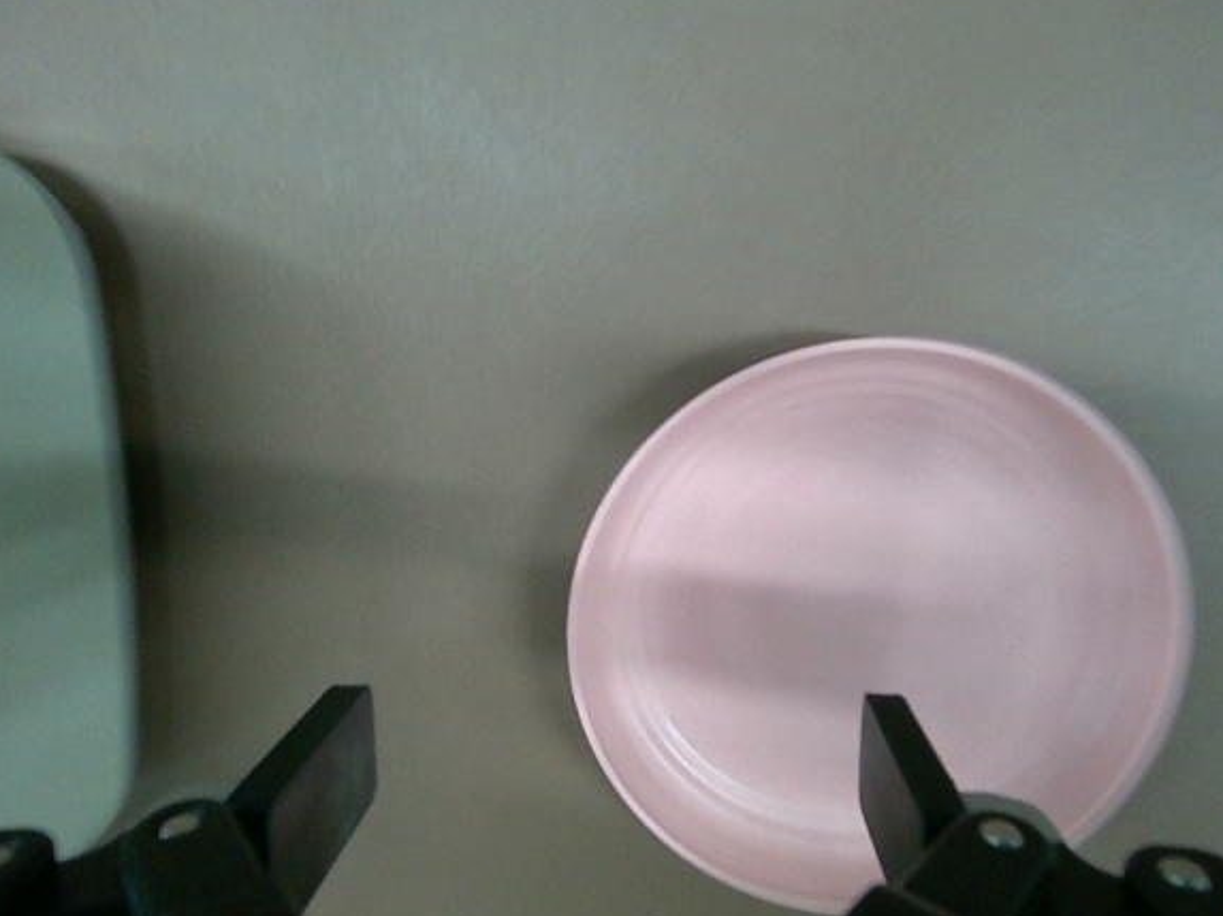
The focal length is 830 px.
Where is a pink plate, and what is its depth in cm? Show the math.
Position in the image: (908, 517)
Endpoints: (577, 700), (1175, 525)
Apparent span = sqrt((1175 - 577)^2 + (700 - 525)^2) = 623 px
Actual span: about 20.8 cm
Depth = focal length * actual span / apparent span = 830 * 20.8 / 623 = 27.7 cm
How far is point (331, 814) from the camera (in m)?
0.133
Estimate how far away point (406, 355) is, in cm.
27.9
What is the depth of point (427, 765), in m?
0.307
